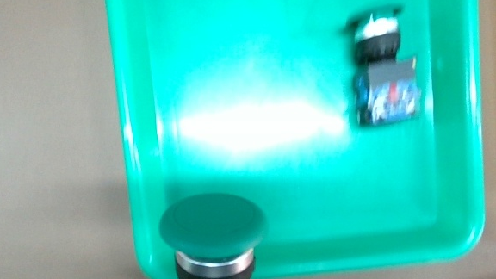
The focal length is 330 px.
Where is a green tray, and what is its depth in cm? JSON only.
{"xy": [236, 68], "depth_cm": 25.2}
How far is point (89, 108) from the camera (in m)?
0.252
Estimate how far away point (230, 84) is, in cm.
25.3
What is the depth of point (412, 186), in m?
0.261
